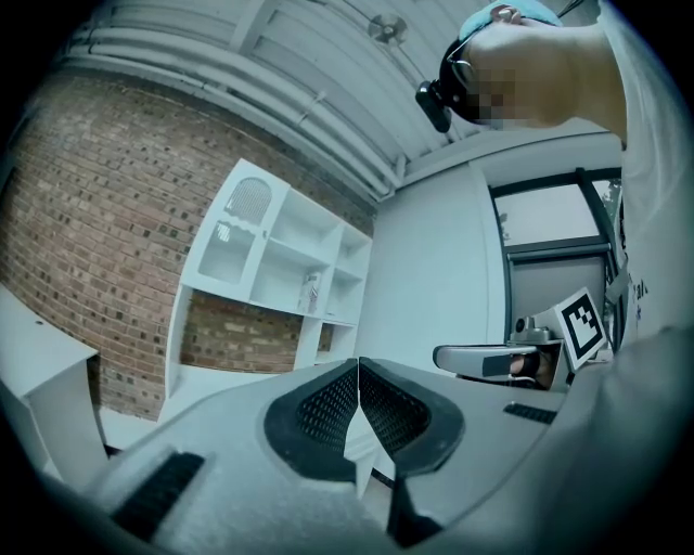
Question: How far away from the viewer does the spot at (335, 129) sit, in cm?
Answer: around 93.6cm

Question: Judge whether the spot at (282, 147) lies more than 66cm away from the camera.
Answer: yep

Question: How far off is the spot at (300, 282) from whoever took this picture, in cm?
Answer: around 108.4cm

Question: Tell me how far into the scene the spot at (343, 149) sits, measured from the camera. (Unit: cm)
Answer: around 110.1cm

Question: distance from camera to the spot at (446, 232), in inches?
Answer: around 44.1in

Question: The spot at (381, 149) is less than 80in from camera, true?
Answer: yep

